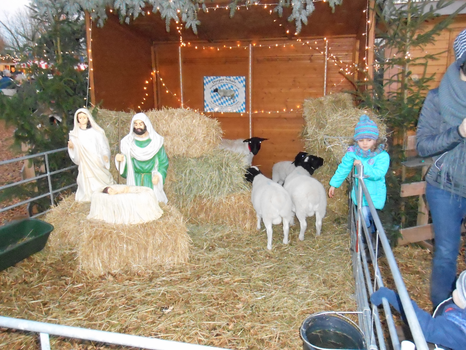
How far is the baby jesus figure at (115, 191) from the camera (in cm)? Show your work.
Endpoints: (102, 190), (129, 189)
True size ≈ 33.4 cm
Size in the image = √((129 − 102)² + (190 − 189)²) = 27 px
Focal length ≈ 330 px
Depth = focal length × true size ÷ size in the image = 330 × 33.4 ÷ 27 = 408.2 cm
